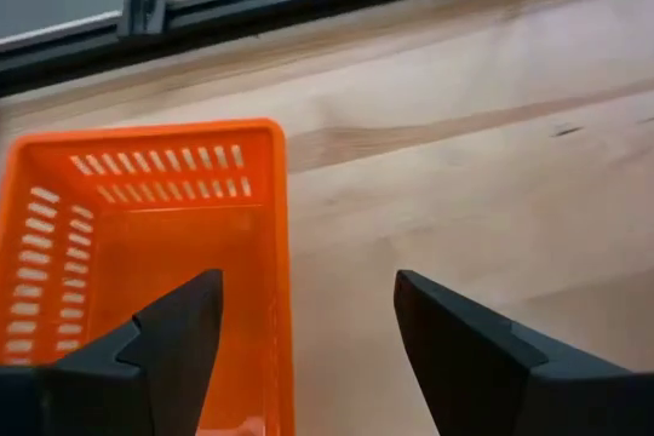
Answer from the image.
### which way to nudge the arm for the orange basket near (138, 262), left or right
left

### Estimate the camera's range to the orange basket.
0.199 m

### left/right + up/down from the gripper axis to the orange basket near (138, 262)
0.082 m to the left, then 0.032 m down

